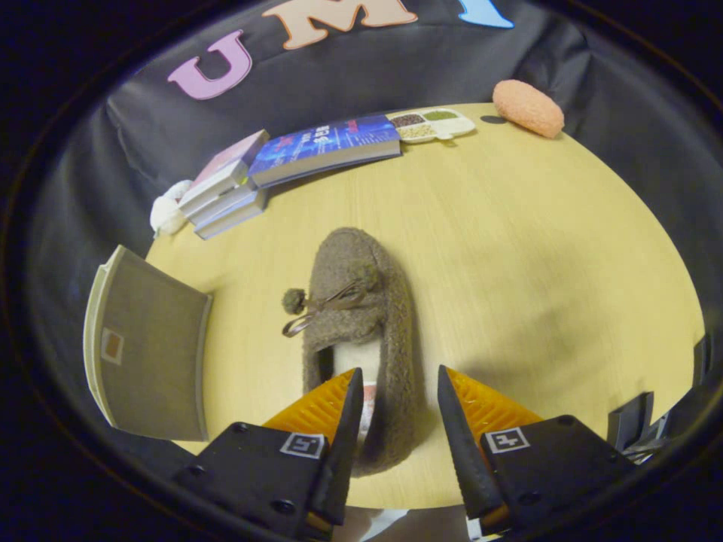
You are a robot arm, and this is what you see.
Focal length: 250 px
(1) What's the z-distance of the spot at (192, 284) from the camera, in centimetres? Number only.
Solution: 38.7
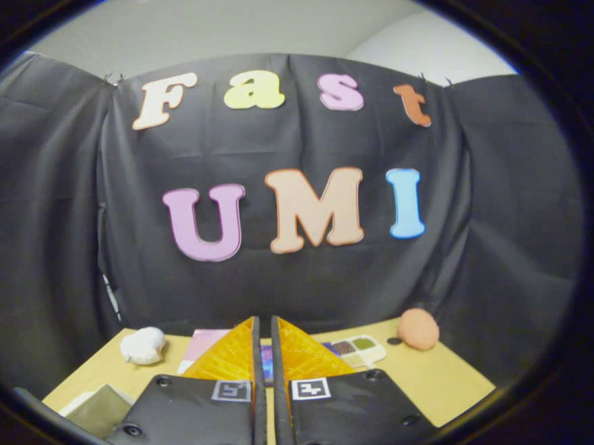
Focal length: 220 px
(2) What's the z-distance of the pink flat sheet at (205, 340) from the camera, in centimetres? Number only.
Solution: 50.7
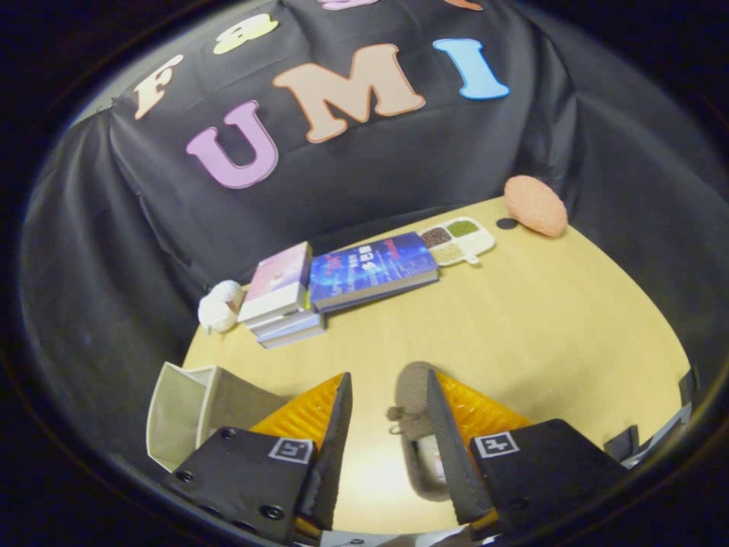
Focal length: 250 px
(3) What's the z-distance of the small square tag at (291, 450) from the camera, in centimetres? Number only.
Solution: 6.0
